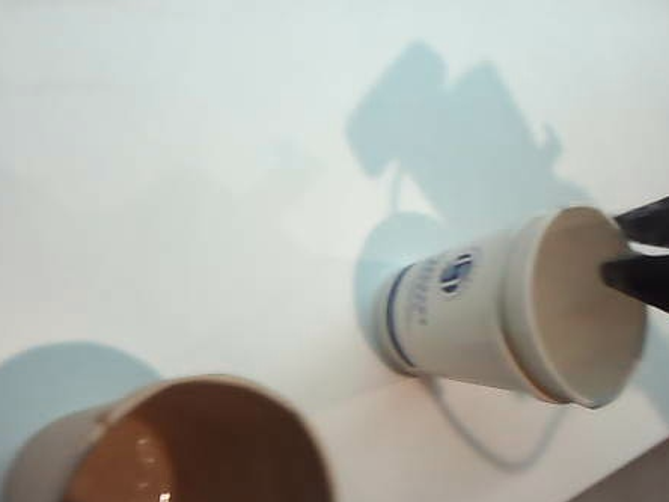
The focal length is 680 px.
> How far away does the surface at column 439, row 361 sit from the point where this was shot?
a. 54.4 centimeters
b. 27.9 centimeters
b. 27.9 centimeters
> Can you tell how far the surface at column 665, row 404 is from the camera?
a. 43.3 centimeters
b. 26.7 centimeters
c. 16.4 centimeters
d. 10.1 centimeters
a. 43.3 centimeters
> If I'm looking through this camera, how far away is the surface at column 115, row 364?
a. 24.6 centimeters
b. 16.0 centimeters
a. 24.6 centimeters
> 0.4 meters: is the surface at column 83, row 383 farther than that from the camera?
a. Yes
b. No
b. No
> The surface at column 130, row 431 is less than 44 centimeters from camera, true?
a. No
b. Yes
b. Yes
